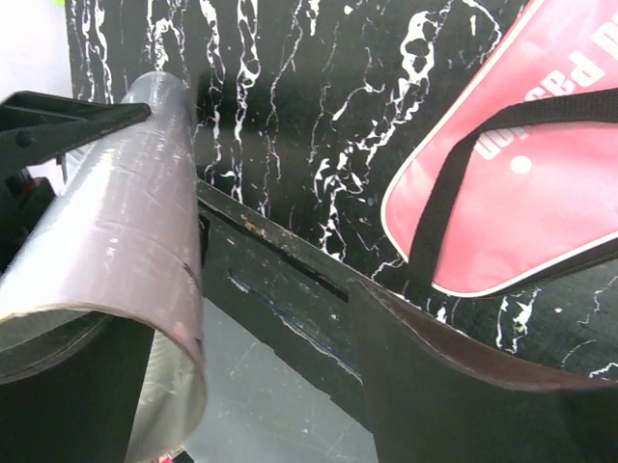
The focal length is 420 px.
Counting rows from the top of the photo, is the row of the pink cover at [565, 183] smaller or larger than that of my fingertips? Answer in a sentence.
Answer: The row number is smaller for the pink cover at [565, 183].
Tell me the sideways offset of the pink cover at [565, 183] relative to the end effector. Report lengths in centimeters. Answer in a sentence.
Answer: In the left-right direction, the pink cover at [565, 183] is displaced from the claw by 17.2 centimeters to the right.
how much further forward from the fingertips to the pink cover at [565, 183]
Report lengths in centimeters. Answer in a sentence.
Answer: Counting only the direction the gripper points, the pink cover at [565, 183] is ahead of the jaw tips by 8.9 centimeters.
